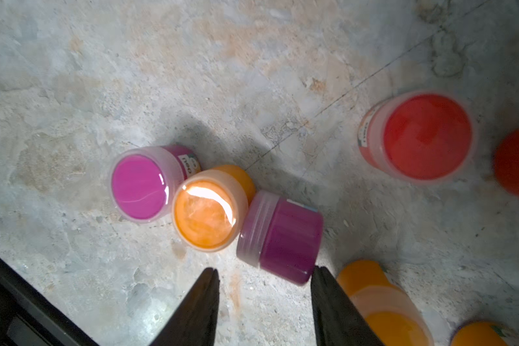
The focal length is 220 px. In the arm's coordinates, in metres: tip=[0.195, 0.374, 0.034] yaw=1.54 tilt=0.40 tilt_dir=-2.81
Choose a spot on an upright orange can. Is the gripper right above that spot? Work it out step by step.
Upright orange can: pixel (205, 215)
Spot straight below the gripper: (262, 275)
Gap right in the picture ≈ -0.026 m
Gap up in the picture ≈ 0.025 m
Picture right, in the arm's axes = (cos(yaw), sin(yaw)) = (cos(1.54), sin(1.54)) = (0.031, 1.000)
Picture up, in the arm's axes = (-sin(yaw), cos(yaw)) = (-1.000, 0.031)
Move = gap right × picture right + gap up × picture up = -0.026 × (0.031, 1.000) + 0.025 × (-1.000, 0.031) = (-0.026, -0.025) m
Goal = tip + move = (0.195, 0.374) + (-0.026, -0.025) = (0.169, 0.349) m
Length of the move = √((-0.026)² + (-0.025)²) = 0.036 m
Lined up (within 0.02 m)? 0.036 ≥ 0.02, so no
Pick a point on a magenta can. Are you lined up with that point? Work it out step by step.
Magenta can: pixel (281, 237)
Spot straight below the gripper: (262, 275)
Gap right in the picture ≈ 0.008 m
Gap up in the picture ≈ 0.017 m
Picture right, in the arm's axes = (cos(yaw), sin(yaw)) = (cos(1.54), sin(1.54)) = (0.031, 1.000)
Picture up, in the arm's axes = (-sin(yaw), cos(yaw)) = (-1.000, 0.031)
Move = gap right × picture right + gap up × picture up = 0.008 × (0.031, 1.000) + 0.017 × (-1.000, 0.031) = (-0.017, 0.009) m
Goal = tip + move = (0.195, 0.374) + (-0.017, 0.009) = (0.178, 0.383) m
Length of the move = √((-0.017)² + 0.009²) = 0.019 m
Lined up (within 0.02 m)? 0.019 < 0.02, so yes
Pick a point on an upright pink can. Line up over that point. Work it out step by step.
Upright pink can: pixel (141, 186)
Spot straight below the gripper: (262, 275)
Gap right in the picture ≈ -0.057 m
Gap up in the picture ≈ 0.035 m
Picture right, in the arm's axes = (cos(yaw), sin(yaw)) = (cos(1.54), sin(1.54)) = (0.031, 1.000)
Picture up, in the arm's axes = (-sin(yaw), cos(yaw)) = (-1.000, 0.031)
Move = gap right × picture right + gap up × picture up = -0.057 × (0.031, 1.000) + 0.035 × (-1.000, 0.031) = (-0.037, -0.056) m
Goal = tip + move = (0.195, 0.374) + (-0.037, -0.056) = (0.158, 0.318) m
Length of the move = √((-0.037)² + (-0.056)²) = 0.067 m
Lined up already (within 0.02 m)? 0.067 ≥ 0.02, so no
